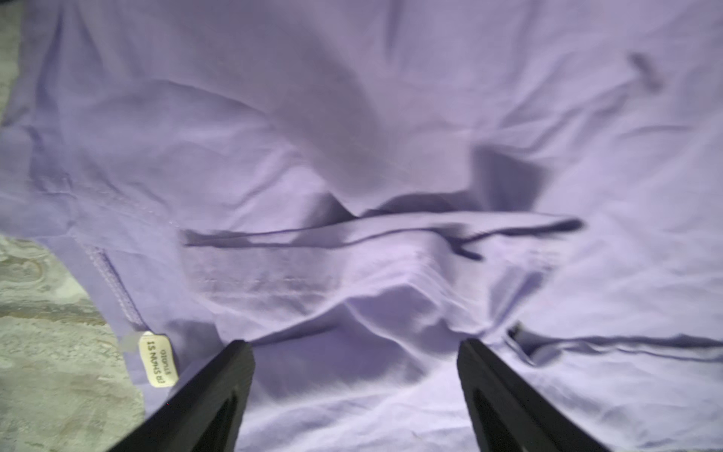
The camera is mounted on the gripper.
the cream label along-axis offset from the jaw tips - 4cm
alignment offset from the gripper axis to the cream label - Left 12cm, down 6cm
